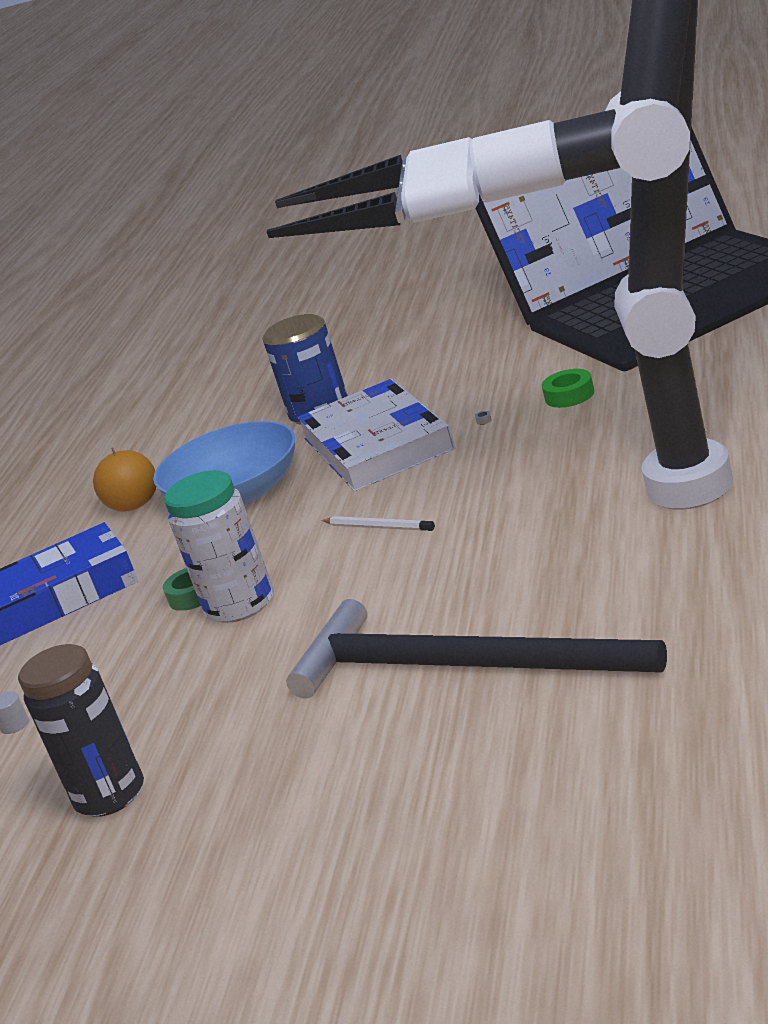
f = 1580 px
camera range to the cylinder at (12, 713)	1.41 meters
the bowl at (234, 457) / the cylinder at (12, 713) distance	0.46 meters
